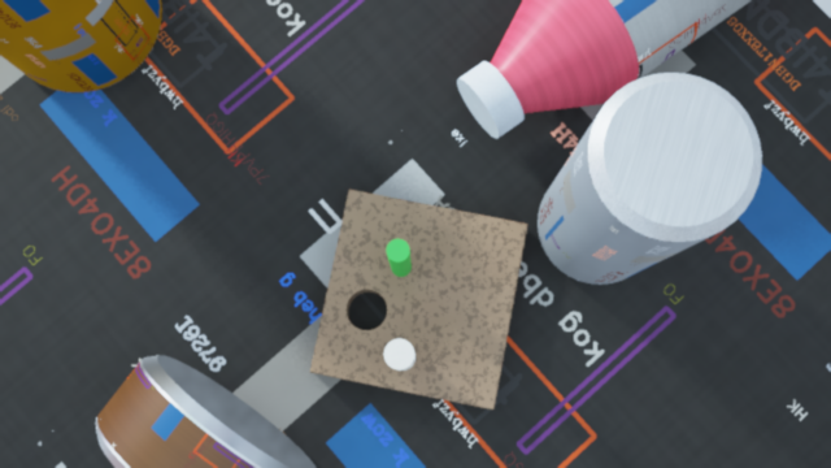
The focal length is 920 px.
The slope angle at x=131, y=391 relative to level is 52 deg.
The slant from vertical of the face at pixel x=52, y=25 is 0 deg.
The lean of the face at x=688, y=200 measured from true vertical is 90 deg.
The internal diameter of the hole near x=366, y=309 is 1.8 centimetres.
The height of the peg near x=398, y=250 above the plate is 5.2 centimetres.
